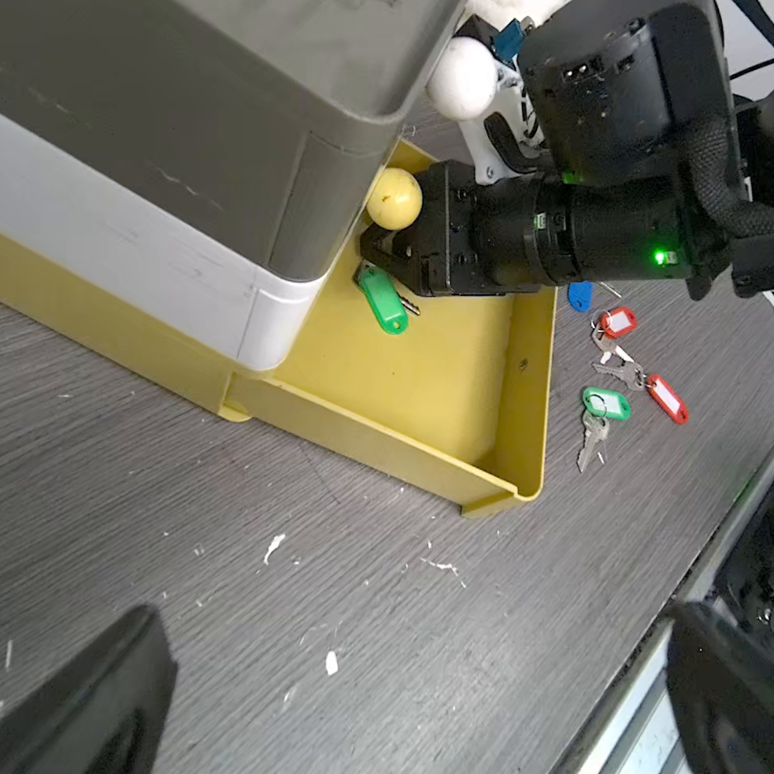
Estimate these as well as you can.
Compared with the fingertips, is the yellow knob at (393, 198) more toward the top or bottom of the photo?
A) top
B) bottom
A)
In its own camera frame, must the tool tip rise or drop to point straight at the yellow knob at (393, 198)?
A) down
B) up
B)
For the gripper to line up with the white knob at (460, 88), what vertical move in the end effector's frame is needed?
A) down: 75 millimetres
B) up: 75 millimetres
B)
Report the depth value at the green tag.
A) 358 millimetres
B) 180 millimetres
A)
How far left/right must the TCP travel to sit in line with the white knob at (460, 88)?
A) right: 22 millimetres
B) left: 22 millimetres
A)
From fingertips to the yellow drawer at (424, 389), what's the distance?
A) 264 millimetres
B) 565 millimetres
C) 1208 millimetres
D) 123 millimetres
A)
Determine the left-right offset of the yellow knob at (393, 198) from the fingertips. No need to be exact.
Left: 8 millimetres.
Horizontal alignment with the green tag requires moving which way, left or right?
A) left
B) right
A)
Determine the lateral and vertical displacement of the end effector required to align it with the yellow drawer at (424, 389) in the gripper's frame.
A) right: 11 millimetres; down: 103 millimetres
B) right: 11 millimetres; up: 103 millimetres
A)
